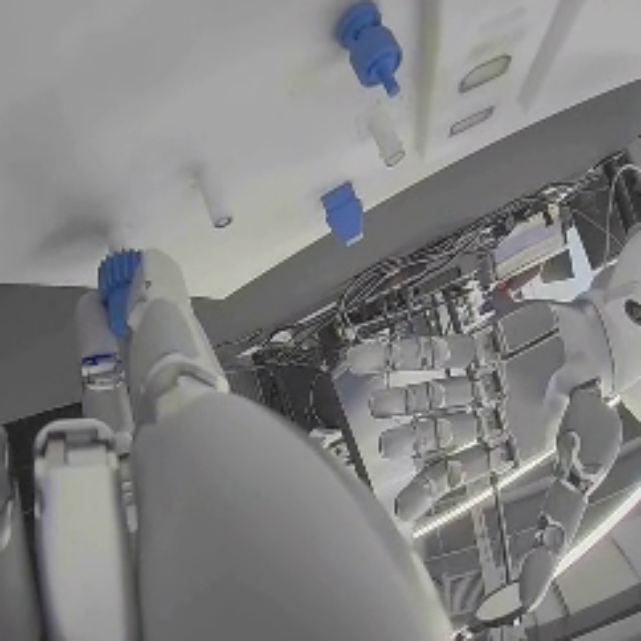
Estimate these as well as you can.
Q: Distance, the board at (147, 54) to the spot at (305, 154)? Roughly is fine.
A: 3 inches
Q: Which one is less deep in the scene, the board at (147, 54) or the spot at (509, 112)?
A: The board at (147, 54)
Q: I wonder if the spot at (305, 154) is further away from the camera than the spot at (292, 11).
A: Yes
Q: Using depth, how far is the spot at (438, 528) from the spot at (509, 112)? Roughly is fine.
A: 195 inches
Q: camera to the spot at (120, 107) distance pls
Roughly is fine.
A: 3 inches
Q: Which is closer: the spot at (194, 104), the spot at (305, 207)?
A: The spot at (194, 104)
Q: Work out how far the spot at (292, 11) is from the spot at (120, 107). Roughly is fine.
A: 2 inches
